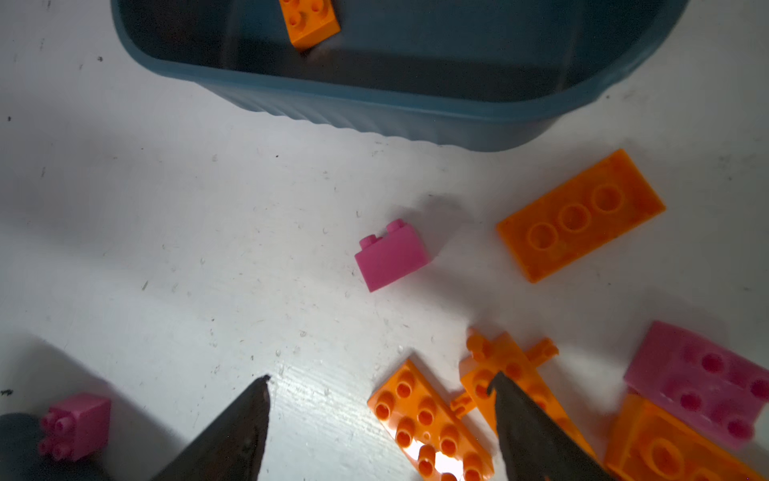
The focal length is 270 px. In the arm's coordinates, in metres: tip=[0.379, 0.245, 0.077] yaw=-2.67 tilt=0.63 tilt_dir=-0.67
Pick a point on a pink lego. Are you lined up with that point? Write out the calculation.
Pink lego: pixel (393, 254)
Spot straight below the gripper: (412, 341)
Error right in the image ≈ -0.003 m
Error up in the image ≈ 0.045 m
Image right, in the arm's axes = (cos(yaw), sin(yaw)) = (cos(-2.67), sin(-2.67)) = (-0.891, -0.454)
Image up, in the arm's axes = (-sin(yaw), cos(yaw)) = (0.454, -0.891)
Move = error right × image right + error up × image up = -0.003 × (-0.891, -0.454) + 0.045 × (0.454, -0.891) = (0.023, -0.039) m
Goal = tip + move = (0.379, 0.245) + (0.023, -0.039) = (0.402, 0.206) m
Length of the move = √(0.023² + (-0.039)²) = 0.045 m
Lined up (within 0.02 m)? 0.045 ≥ 0.02, so no
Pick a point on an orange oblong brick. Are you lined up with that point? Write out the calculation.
Orange oblong brick: pixel (607, 201)
Spot straight below the gripper: (412, 341)
Error right in the image ≈ 0.094 m
Error up in the image ≈ 0.069 m
Image right, in the arm's axes = (cos(yaw), sin(yaw)) = (cos(-2.67), sin(-2.67)) = (-0.891, -0.454)
Image up, in the arm's axes = (-sin(yaw), cos(yaw)) = (0.454, -0.891)
Move = error right × image right + error up × image up = 0.094 × (-0.891, -0.454) + 0.069 × (0.454, -0.891) = (-0.052, -0.104) m
Goal = tip + move = (0.379, 0.245) + (-0.052, -0.104) = (0.327, 0.141) m
Length of the move = √((-0.052)² + (-0.104)²) = 0.116 m
Lined up (within 0.02 m)? 0.116 ≥ 0.02, so no
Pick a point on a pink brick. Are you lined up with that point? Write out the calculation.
Pink brick: pixel (76, 421)
Spot straight below the gripper: (412, 341)
Error right in the image ≈ -0.233 m
Error up in the image ≈ -0.062 m
Image right, in the arm's axes = (cos(yaw), sin(yaw)) = (cos(-2.67), sin(-2.67)) = (-0.891, -0.454)
Image up, in the arm's axes = (-sin(yaw), cos(yaw)) = (0.454, -0.891)
Move = error right × image right + error up × image up = -0.233 × (-0.891, -0.454) + (-0.062) × (0.454, -0.891) = (0.179, 0.161) m
Goal = tip + move = (0.379, 0.245) + (0.179, 0.161) = (0.558, 0.406) m
Length of the move = √(0.179² + 0.161²) = 0.241 m
Lined up (within 0.02 m)? 0.241 ≥ 0.02, so no
